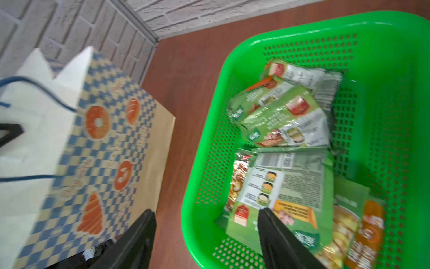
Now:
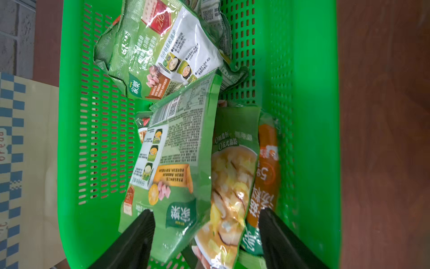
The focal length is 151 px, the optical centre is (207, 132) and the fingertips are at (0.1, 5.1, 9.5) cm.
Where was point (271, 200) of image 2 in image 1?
[373, 254]
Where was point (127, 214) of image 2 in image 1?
[239, 224]
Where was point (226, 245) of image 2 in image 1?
out of view
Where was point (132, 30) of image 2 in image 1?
[274, 107]
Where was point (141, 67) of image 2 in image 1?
[267, 127]
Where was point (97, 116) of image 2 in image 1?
[217, 144]
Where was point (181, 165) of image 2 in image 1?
[304, 206]
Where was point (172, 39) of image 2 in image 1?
[302, 121]
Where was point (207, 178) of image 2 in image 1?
[329, 223]
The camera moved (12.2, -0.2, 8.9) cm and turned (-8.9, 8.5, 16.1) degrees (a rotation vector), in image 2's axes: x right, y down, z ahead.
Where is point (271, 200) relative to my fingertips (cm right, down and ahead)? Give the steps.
Same point in image 1: (373, 254)
Lens distortion: small
With the camera's turn undone = (373, 254) rotated by (8.9, -8.5, -16.1) degrees = (338, 171)
Parallax in x = 338 - 271 = 67 px
Pixels from centre = 338 - 207 = 131 px
Depth = (focal length × move right - pixels from centre × move ahead) / parallax = (151 × 12.2 - 131 × 8.9) / 67 = (1842.2 - 1165.9) / 67 = 676.3 / 67 = 10.1 cm
Right of the camera ≈ 4.2 cm
Down from the camera ≈ 4.2 cm
From the fingertips = (right, down, depth) - fingertips = (4.2, 4.2, 10.1) - (0.1, 5.1, 9.5) = (4.1, -0.9, 0.6) cm
Between the fingers? maybe
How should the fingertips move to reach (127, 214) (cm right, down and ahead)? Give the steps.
Same point in image 1: (239, 224)
Lens distortion: small
With the camera's turn undone = (239, 224) rotated by (8.9, -8.5, -16.1) degrees = (234, 185)
Parallax in x = 234 - 127 = 107 px
Pixels from centre = 234 - 207 = 27 px
Depth = (focal length × move right - pixels from centre × move ahead) / parallax = (151 × 12.2 - 27 × 8.9) / 107 = (1842.2 - 240.3) / 107 = 1601.9 / 107 = 15.0 cm
Right of the camera ≈ -8.0 cm
Down from the camera ≈ 7.6 cm
From the fingertips = (right, down, depth) - fingertips = (-8.0, 7.6, 15.0) - (0.1, 5.1, 9.5) = (-8.1, 2.5, 5.5) cm
Between the fingers? no
